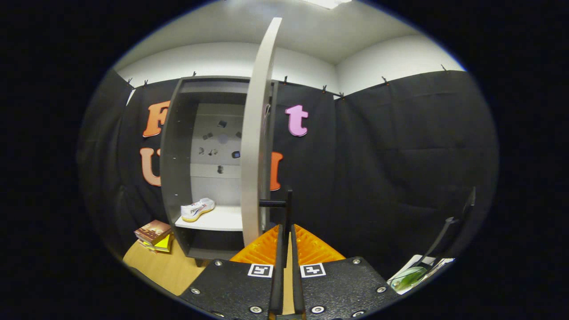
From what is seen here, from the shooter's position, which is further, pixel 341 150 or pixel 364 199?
pixel 341 150

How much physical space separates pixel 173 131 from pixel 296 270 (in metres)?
0.577

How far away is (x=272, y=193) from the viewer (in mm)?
1056

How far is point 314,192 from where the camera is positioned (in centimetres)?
113.7

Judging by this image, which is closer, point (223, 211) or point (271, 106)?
point (271, 106)

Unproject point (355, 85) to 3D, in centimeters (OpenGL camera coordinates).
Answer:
(80.9, 111.2, -135.9)

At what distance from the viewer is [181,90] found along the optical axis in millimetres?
344

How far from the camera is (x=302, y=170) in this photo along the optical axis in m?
1.101

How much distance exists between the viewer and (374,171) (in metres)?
0.866

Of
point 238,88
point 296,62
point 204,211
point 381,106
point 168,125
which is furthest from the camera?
point 296,62

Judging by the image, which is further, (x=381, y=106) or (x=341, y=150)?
(x=341, y=150)

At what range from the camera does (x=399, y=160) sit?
2.234 ft

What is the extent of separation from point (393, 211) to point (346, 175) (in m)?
0.516

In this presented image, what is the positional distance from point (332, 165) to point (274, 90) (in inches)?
34.20

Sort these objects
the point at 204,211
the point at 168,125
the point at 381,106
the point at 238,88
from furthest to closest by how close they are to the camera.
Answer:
the point at 381,106
the point at 204,211
the point at 238,88
the point at 168,125

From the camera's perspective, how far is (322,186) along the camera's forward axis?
45.25 inches

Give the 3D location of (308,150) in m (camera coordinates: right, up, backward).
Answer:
(0.155, 0.138, -1.103)

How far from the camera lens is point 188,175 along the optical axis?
599 mm

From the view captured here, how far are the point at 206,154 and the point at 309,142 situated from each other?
29.14 inches

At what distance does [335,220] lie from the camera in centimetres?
114.5

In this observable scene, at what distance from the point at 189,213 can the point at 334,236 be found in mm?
1186

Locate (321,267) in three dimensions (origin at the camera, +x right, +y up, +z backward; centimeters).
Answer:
(2.0, -6.9, -6.4)

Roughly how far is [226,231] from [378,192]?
95.9 centimetres
